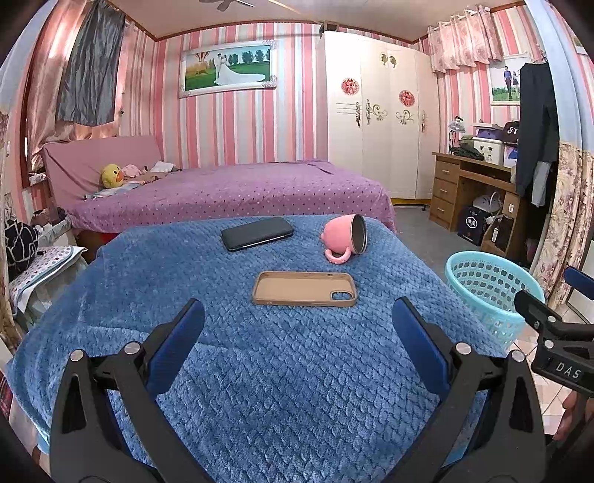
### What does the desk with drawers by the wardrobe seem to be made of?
Wood

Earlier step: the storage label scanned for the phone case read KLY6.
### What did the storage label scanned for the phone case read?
KLY6

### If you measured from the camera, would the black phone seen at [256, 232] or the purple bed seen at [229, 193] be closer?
black phone

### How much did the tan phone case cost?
Can't tell from the photo

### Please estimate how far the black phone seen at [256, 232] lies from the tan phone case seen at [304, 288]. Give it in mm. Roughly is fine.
202

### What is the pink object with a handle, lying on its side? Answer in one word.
Mug

